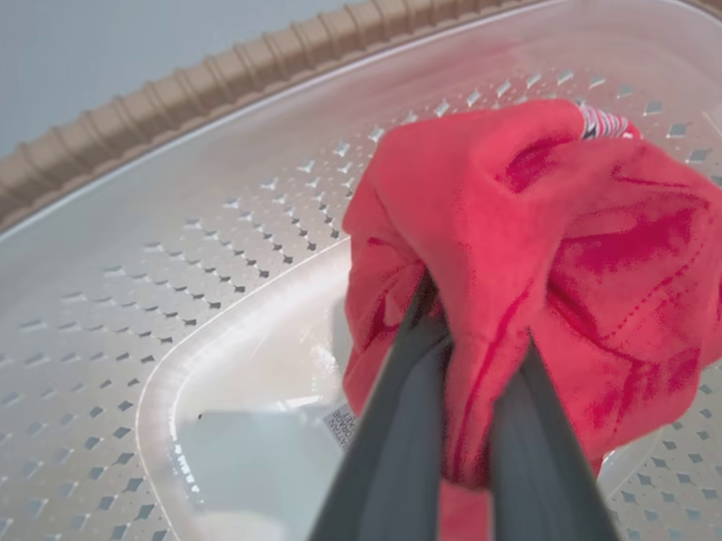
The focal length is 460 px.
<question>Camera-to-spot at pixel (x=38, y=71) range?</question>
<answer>around 0.270 m</answer>
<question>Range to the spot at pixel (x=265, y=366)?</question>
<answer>around 0.240 m</answer>
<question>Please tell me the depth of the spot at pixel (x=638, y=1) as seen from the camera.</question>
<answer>around 0.115 m</answer>
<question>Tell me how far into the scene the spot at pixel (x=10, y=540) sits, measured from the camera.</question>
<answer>around 0.151 m</answer>
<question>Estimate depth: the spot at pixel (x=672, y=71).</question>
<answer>around 0.135 m</answer>
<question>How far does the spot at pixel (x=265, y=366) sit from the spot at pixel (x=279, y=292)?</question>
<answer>around 0.043 m</answer>
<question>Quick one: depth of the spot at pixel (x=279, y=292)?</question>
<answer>around 0.220 m</answer>
